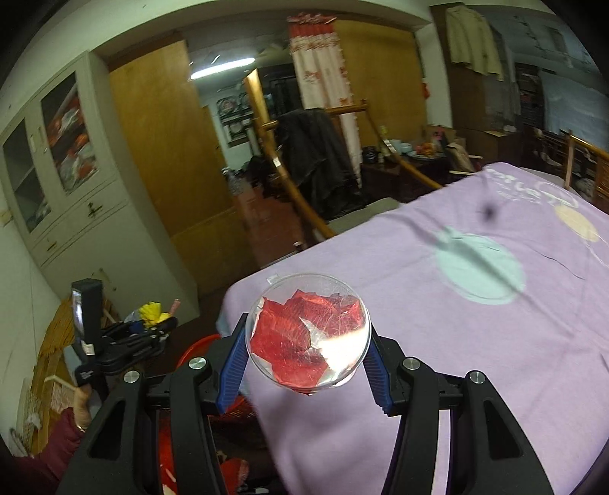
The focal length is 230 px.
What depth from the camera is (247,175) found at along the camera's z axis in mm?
3849

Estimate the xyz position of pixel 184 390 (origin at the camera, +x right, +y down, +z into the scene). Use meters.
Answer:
(-0.040, 0.043, 0.061)

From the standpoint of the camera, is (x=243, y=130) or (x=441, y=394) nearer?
(x=441, y=394)

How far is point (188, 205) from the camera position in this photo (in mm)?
1354

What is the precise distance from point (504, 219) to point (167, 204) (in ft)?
5.292

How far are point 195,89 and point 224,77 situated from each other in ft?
9.914

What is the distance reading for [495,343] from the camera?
0.194 metres

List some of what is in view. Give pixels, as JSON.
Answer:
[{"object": "clear round plastic lid", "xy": [308, 335]}]

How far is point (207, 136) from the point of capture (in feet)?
4.016

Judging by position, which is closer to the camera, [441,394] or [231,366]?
[441,394]

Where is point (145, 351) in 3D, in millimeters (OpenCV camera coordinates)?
(-188, 107, 213)

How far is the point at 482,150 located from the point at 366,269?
2306mm

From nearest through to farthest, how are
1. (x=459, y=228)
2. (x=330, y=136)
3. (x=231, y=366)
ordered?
(x=231, y=366) → (x=459, y=228) → (x=330, y=136)

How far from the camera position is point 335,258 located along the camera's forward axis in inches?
14.07

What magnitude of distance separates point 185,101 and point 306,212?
1.150 meters

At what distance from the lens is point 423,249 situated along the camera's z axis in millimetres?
336

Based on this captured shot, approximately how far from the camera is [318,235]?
2.733 feet

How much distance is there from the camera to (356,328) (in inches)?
3.95
